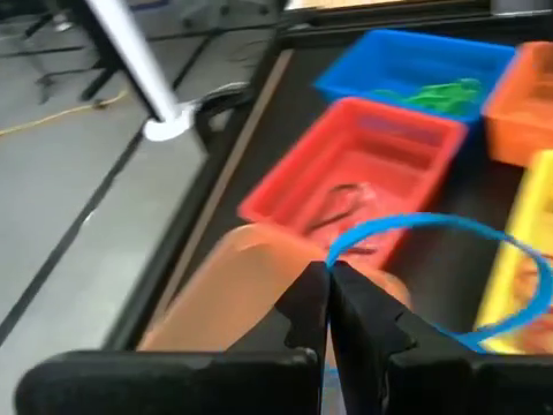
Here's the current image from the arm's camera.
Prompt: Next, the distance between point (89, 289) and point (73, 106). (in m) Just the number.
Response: 1.47

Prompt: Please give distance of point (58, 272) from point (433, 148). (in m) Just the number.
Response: 1.63

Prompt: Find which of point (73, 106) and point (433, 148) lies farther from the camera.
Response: point (73, 106)

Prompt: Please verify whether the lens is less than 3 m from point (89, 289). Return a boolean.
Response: true

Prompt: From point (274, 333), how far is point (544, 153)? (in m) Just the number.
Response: 0.27

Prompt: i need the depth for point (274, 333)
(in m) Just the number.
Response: 0.06

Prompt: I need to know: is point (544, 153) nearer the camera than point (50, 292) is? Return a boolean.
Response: true

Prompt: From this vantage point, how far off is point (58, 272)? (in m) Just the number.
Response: 1.55

